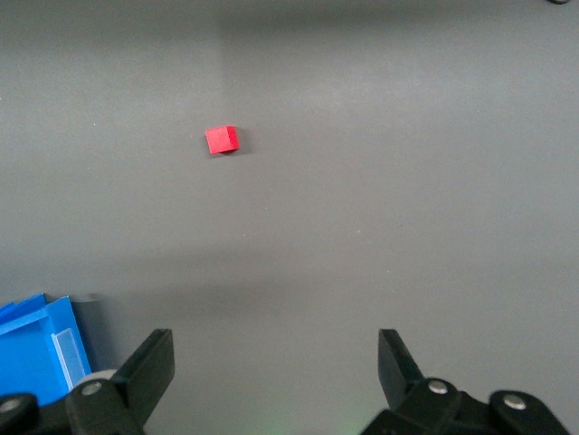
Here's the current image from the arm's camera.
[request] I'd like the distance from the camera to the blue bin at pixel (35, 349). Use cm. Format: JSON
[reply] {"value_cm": 58.7}
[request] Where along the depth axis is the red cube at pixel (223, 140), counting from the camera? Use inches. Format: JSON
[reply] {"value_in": 20.3}
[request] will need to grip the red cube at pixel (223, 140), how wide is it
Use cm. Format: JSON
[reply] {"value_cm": 4.7}
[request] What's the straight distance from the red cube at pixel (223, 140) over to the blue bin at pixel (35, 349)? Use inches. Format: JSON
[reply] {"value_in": 18.8}
